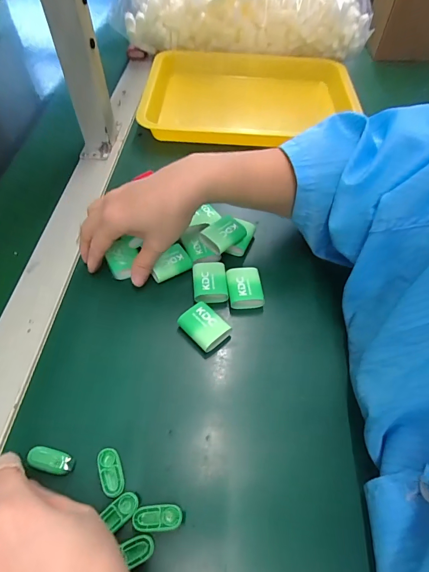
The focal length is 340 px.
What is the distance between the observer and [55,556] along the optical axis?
156 mm

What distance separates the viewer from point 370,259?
0.282 meters

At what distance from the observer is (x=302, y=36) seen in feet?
2.060

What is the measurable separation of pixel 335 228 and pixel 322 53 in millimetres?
509

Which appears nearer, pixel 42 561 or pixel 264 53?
pixel 42 561

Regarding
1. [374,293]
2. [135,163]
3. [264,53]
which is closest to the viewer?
[374,293]

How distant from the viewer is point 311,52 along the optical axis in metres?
0.657

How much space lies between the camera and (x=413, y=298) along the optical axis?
9.78 inches

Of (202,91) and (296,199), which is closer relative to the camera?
(296,199)

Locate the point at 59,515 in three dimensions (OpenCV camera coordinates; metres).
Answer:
(-0.084, 0.124, 0.174)

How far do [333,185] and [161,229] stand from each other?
0.527 feet

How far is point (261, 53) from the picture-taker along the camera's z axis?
658mm

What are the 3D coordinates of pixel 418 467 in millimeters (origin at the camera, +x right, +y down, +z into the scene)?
(138, 124, 223)

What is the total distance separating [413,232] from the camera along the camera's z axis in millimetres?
260

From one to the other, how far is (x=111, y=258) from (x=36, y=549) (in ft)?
0.863

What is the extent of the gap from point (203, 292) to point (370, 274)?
0.153 meters

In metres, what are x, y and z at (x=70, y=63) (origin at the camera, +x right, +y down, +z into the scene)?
(-0.173, -0.263, 0.430)

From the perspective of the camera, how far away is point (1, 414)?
0.902ft

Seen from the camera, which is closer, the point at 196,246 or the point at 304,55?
the point at 196,246

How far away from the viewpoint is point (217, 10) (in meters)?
0.618

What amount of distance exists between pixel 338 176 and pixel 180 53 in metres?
0.476

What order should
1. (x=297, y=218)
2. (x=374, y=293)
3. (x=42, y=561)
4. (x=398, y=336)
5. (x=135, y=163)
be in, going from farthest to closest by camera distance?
(x=135, y=163), (x=297, y=218), (x=374, y=293), (x=398, y=336), (x=42, y=561)

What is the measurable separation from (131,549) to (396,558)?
0.173 m
